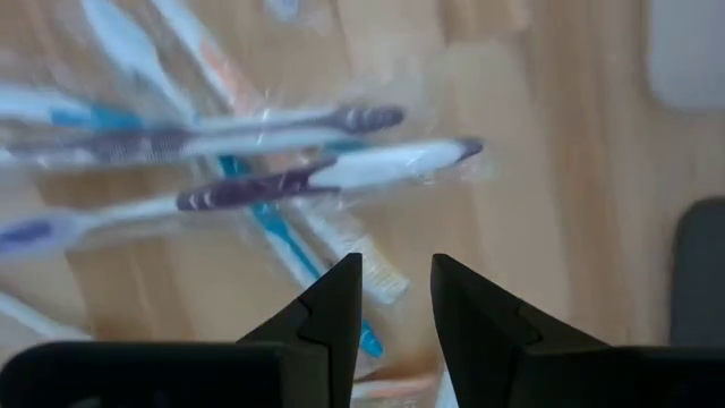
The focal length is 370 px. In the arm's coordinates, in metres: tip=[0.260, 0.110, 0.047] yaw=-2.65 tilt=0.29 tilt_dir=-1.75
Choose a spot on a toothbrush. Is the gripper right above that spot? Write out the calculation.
Toothbrush: pixel (374, 168)
Spot straight below the gripper: (362, 229)
Offset right in the image ~ 0.002 m
Offset up in the image ~ 0.027 m
Image right, in the arm's axes = (cos(yaw), sin(yaw)) = (cos(-2.65), sin(-2.65)) = (-0.882, -0.472)
Image up, in the arm's axes = (-sin(yaw), cos(yaw)) = (0.472, -0.882)
Move = offset right * image right + offset up * image up = 0.002 * (-0.882, -0.472) + 0.027 * (0.472, -0.882) = (0.011, -0.025) m
New position = tip + move = (0.260, 0.110) + (0.011, -0.025) = (0.271, 0.085) m
Distance to move = sqrt(0.011**2 + (-0.025)**2) = 0.027 m
Lined up (within 0.02 m)? 0.027 >= 0.02, so no
